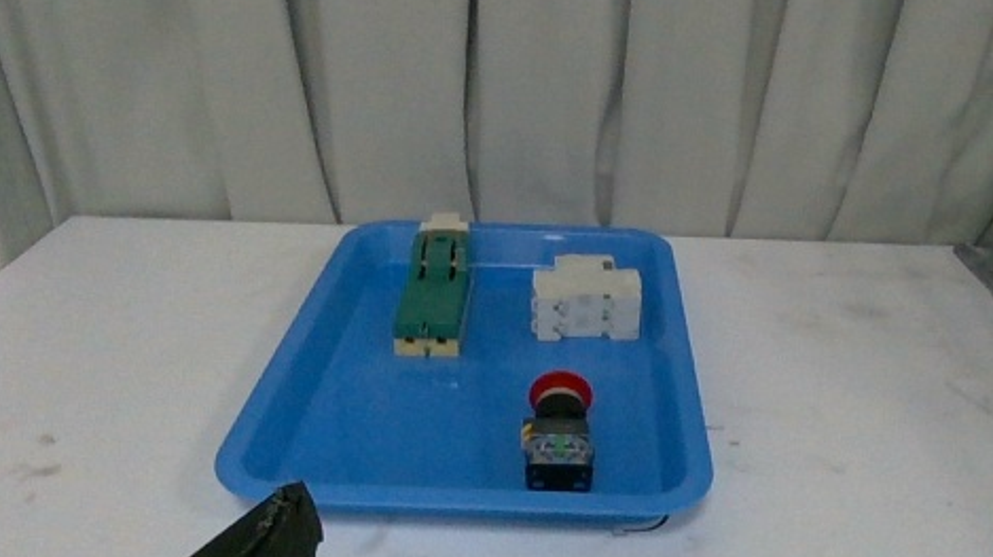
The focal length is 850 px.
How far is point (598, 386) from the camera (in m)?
0.56
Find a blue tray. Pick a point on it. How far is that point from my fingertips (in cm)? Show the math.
Where the fingertips would meet: at (643, 495), depth ~ 10.2 cm
Blue tray: at (316, 411), depth ~ 52.6 cm
Forward = object depth - fingertip depth = 52.6 - 10.2 = 42.4 cm
Right of the fingertips ~ -16.6 cm
Down from the fingertips ~ 3.7 cm
Straight-line distance = sqrt(forward**2 + right**2 + down**2) = sqrt(42.4**2 + (-16.6)**2 + 3.7**2) = 45.7 cm
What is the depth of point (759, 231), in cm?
74.7
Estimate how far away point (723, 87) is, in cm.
65.7
